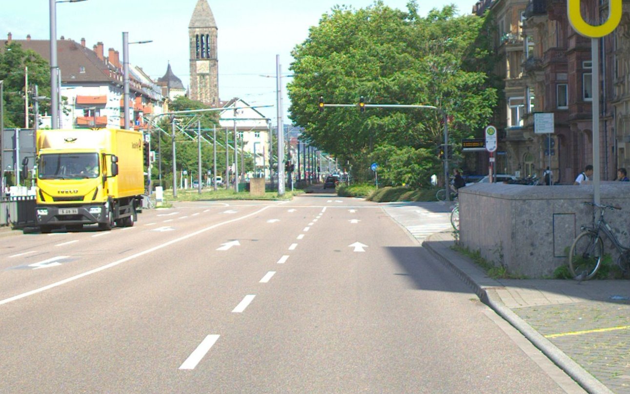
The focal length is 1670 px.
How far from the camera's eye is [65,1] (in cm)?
6389

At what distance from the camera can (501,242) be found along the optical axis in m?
28.2

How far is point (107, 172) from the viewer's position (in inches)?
2085

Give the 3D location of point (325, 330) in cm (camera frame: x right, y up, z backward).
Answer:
(11, -132, -1670)

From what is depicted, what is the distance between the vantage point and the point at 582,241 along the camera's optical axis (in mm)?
23880

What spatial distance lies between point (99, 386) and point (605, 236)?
12634mm

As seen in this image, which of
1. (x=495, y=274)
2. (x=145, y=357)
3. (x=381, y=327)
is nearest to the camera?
(x=145, y=357)

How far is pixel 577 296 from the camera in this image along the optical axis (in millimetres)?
20611

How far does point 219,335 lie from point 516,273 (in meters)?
8.79

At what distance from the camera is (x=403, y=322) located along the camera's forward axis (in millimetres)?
17569

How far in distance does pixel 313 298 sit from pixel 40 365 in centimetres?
796

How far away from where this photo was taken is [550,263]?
23873mm

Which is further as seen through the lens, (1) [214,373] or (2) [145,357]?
(2) [145,357]

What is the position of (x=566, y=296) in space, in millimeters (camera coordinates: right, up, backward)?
(3099, -1221, -20565)

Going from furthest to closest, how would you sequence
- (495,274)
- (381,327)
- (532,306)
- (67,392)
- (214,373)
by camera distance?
(495,274) > (532,306) > (381,327) > (214,373) > (67,392)

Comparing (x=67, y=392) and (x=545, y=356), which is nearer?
(x=67, y=392)

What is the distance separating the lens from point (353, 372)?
13035mm

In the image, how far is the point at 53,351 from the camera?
47.7 feet

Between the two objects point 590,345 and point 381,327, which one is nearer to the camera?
point 590,345

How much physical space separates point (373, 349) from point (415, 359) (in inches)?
33.1

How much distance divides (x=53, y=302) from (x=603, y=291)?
6.90 m

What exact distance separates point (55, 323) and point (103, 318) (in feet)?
2.80

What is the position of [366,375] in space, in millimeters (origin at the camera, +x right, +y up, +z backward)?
(393, -1358, -12788)
